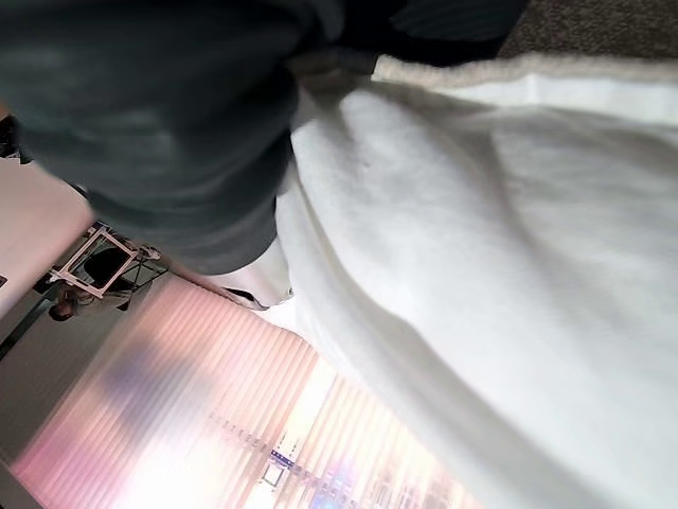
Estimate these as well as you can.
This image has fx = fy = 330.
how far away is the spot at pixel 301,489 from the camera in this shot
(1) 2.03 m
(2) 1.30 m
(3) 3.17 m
(2) 1.30 m
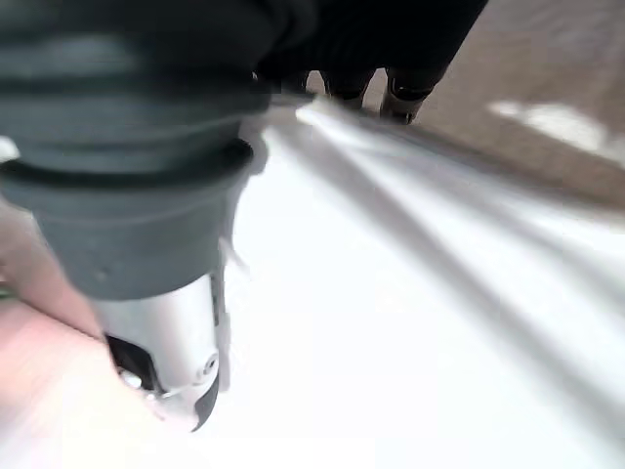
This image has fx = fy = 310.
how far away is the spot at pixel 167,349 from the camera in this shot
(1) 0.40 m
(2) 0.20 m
(2) 0.20 m
